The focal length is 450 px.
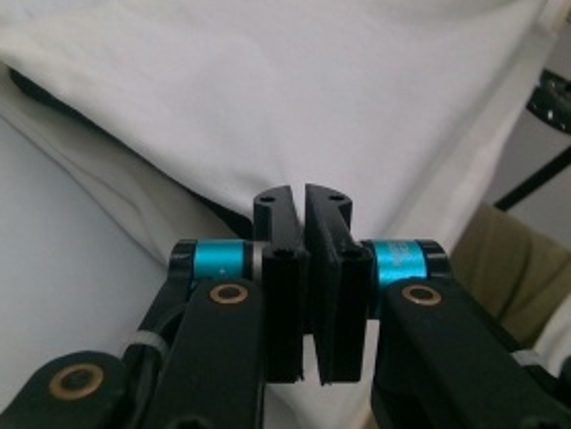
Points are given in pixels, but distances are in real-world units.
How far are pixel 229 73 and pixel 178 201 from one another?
0.079 m

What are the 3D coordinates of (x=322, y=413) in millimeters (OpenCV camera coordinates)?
(9, 51, 114)

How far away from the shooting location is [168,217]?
0.500 ft

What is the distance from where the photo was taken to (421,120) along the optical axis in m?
0.228

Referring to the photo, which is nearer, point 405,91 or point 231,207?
point 231,207

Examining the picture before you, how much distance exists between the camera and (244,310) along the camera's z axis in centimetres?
6.8

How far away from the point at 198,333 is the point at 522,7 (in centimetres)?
34.0

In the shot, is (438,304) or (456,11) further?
(456,11)

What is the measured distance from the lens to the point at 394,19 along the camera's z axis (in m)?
0.278

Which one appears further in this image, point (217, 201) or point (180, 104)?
point (180, 104)

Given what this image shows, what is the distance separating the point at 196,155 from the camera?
0.538 ft

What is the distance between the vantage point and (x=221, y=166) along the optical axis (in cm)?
16.6

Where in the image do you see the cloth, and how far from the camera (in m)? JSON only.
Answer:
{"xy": [285, 87], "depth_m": 0.217}

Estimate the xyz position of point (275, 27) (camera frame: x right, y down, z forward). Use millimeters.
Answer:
(-6, -101, 244)

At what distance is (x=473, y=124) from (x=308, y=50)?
0.098 metres

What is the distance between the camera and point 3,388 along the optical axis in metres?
0.112

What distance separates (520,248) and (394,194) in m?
0.201

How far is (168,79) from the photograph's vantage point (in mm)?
191
